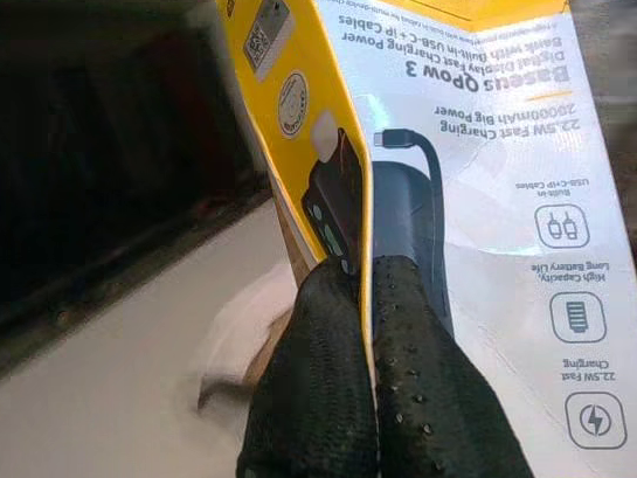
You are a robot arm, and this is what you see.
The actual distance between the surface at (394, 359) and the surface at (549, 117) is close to 96 mm.
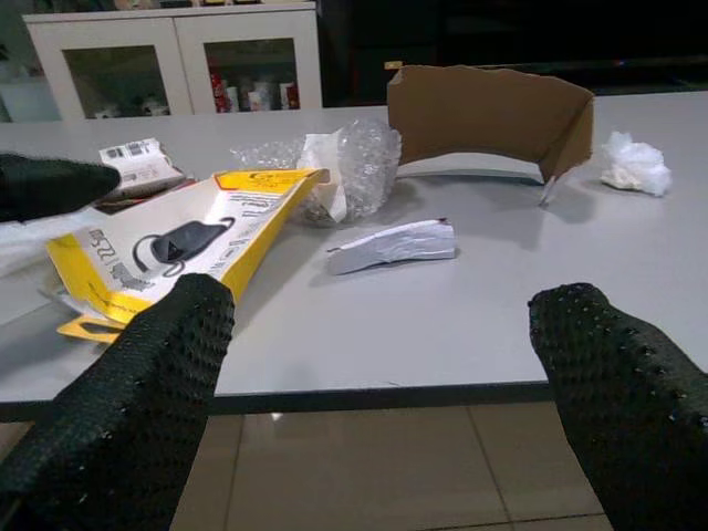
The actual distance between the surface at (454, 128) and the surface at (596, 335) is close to 407 mm.
